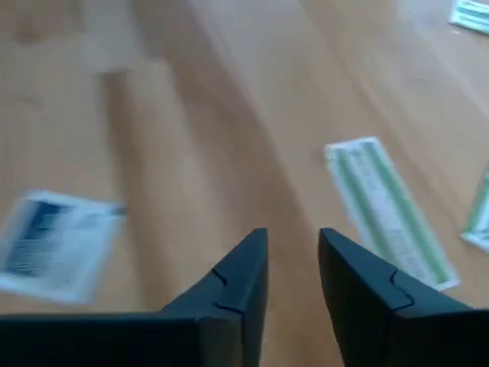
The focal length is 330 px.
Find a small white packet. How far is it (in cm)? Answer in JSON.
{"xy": [43, 264], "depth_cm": 15.5}
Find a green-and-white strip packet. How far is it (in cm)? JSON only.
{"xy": [396, 236], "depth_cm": 16.9}
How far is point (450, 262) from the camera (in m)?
0.16
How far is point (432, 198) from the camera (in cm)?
17.9
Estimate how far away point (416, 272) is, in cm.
16.1
